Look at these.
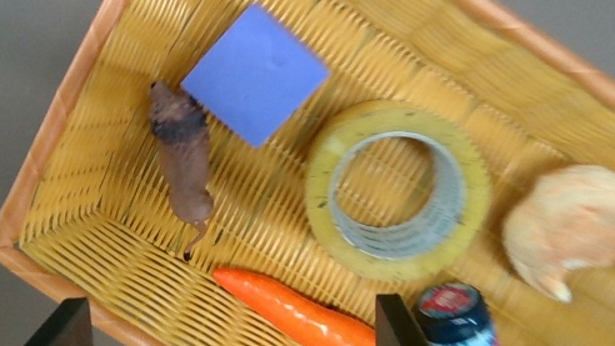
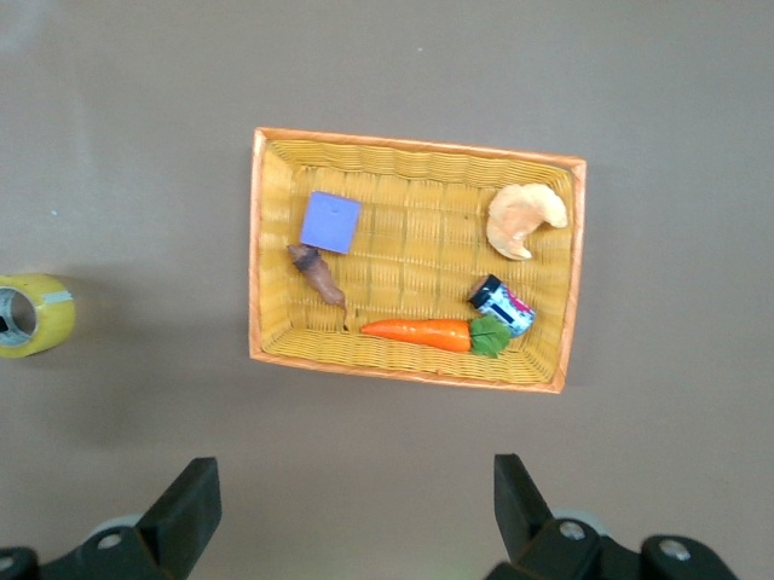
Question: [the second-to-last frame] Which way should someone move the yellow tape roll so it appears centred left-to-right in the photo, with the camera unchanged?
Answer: left

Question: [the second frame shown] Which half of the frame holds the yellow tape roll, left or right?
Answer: left

